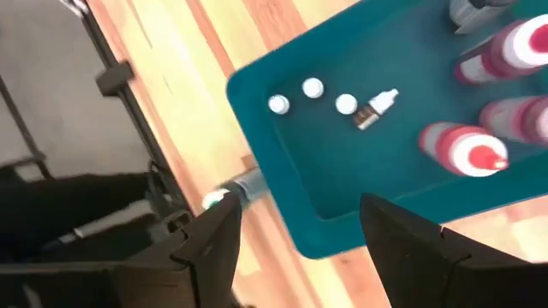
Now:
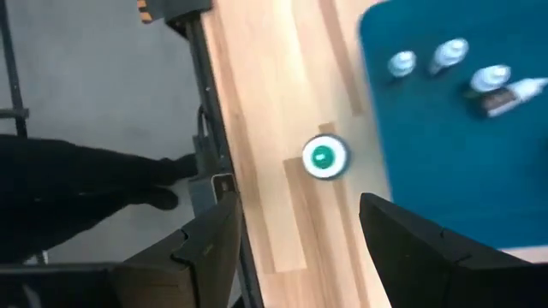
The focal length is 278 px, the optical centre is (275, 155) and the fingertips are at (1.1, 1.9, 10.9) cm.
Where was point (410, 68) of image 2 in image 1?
[286, 106]
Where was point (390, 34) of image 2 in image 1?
[258, 87]
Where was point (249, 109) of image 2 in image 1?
[186, 153]
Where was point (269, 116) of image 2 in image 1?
[202, 157]
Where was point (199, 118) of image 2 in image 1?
[150, 170]
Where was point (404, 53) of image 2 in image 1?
[275, 97]
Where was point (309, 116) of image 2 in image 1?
[232, 152]
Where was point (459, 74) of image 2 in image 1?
[328, 101]
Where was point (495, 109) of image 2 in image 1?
[362, 123]
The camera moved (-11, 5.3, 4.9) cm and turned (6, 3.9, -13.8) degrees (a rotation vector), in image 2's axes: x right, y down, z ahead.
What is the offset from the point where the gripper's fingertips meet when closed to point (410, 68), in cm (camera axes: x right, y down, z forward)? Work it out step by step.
Match in image 1: (286, 106)
Lens distortion: small
With the camera's turn undone = (286, 106) rotated by (-6, -3.9, 13.8) degrees = (275, 137)
Shift in x = 275 - 410 = -135 px
Pixels from centre = 275 - 275 = 0 px
Depth = (focal length * move right - pixels from centre * move ahead) / shift = (278 * (-11) - 0 * 4.9) / (-135) = (-3058 - 0) / (-135) = -3058 / (-135) = 22.7 cm
Right of the camera = (x - centre x) * depth / focal length = (410 - 275) * 22.7 / 278 = 11.0 cm
Down from the camera = (y - centre y) * depth / focal length = (68 - 155) * 22.7 / 278 = -7.1 cm
From the fingertips = (right, down, depth) - fingertips = (11.0, -7.1, 22.7) - (1.1, 1.9, 10.9) = (9.9, -9.0, 11.8) cm
Between the fingers? no
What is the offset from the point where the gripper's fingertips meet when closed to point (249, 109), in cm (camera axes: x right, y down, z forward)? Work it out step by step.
Match in image 1: (186, 153)
Lens distortion: small
With the camera's turn undone = (186, 153) rotated by (-6, -3.9, 13.8) degrees = (164, 158)
Shift in x = 164 - 249 = -85 px
Pixels from centre = 164 - 275 = -111 px
Depth = (focal length * move right - pixels from centre * move ahead) / shift = (278 * (-11) - (-111) * 4.9) / (-85) = (-3058 - (-543.9)) / (-85) = -2514.1 / (-85) = 29.6 cm
Right of the camera = (x - centre x) * depth / focal length = (249 - 275) * 29.6 / 278 = -2.8 cm
Down from the camera = (y - centre y) * depth / focal length = (109 - 155) * 29.6 / 278 = -4.9 cm
From the fingertips = (right, down, depth) - fingertips = (-2.8, -4.9, 29.6) - (1.1, 1.9, 10.9) = (-3.9, -6.8, 18.7) cm
Between the fingers? no
